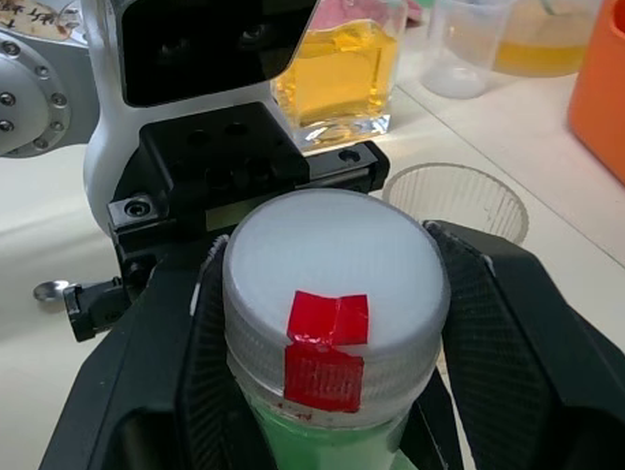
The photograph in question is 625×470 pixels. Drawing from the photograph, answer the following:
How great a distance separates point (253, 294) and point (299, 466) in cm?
3.8

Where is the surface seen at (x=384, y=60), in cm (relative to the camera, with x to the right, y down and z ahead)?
(5.7, -13.9, 42.3)

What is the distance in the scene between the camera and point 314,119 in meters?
0.428

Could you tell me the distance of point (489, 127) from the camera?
48.8cm

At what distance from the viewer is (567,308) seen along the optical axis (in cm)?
7.0

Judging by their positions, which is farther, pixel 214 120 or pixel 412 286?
pixel 214 120

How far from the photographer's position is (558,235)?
0.387 m

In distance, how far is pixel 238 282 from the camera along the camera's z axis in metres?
0.081

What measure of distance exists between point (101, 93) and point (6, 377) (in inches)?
8.40

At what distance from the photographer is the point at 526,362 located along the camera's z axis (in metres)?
0.064

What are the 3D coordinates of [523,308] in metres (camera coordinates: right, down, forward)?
(0.026, 0.009, 0.068)

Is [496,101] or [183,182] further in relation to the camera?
[496,101]

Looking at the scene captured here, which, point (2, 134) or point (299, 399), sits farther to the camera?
point (2, 134)

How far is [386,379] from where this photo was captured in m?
0.078

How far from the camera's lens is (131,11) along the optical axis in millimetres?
83

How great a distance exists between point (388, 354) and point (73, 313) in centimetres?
9.0

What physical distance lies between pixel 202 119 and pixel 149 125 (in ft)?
0.043

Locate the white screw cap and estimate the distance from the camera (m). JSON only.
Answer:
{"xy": [335, 280], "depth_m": 0.083}
